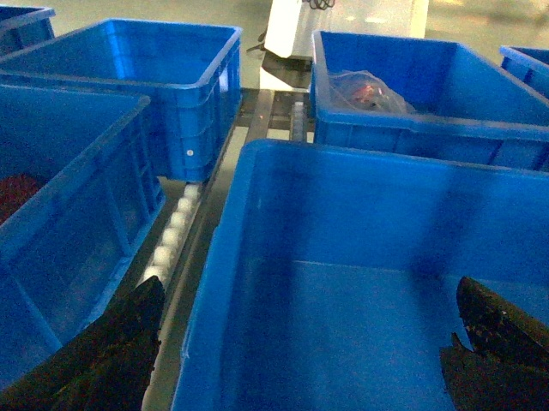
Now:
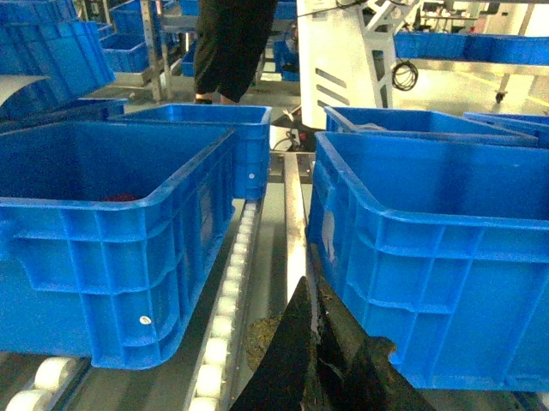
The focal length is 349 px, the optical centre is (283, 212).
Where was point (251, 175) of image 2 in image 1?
[190, 152]
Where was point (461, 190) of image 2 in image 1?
[458, 228]
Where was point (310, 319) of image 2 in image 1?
on the gripper
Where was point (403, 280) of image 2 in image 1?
out of view
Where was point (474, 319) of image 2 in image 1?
out of view
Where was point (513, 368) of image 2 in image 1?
out of view
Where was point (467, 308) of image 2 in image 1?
out of view
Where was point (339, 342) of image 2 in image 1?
on the gripper
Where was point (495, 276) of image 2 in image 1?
out of view
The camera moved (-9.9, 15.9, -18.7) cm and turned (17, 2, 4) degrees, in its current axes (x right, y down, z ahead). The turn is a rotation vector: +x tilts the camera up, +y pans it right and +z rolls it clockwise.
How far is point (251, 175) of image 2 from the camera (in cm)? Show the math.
Same point in image 1: (190, 152)
Lens distortion: small
Corrected for the turn = (190, 152) rotated by (-17, -2, -4) degrees = (177, 263)
Parallax in y = 263 − 175 = 88 px
Pixels from centre = 263 − 212 = 51 px
Depth = (focal length × move down − pixels from centre × move ahead) ÷ parallax = (349 × 15.9 − 51 × (-18.7)) ÷ 88 = (5549.1 − (-953.7)) ÷ 88 = 6502.8 ÷ 88 = 73.9 cm
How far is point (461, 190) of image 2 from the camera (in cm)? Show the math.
Same point in image 1: (458, 228)
Lens distortion: small
Corrected for the turn = (458, 228) rotated by (-17, -2, -4) degrees = (456, 322)
Parallax in y = 322 − 190 = 132 px
Pixels from centre = 322 − 212 = 110 px
Depth = (focal length × move down − pixels from centre × move ahead) ÷ parallax = (349 × 15.9 − 110 × (-18.7)) ÷ 132 = (5549.1 − (-2057)) ÷ 132 = 7606.1 ÷ 132 = 57.6 cm
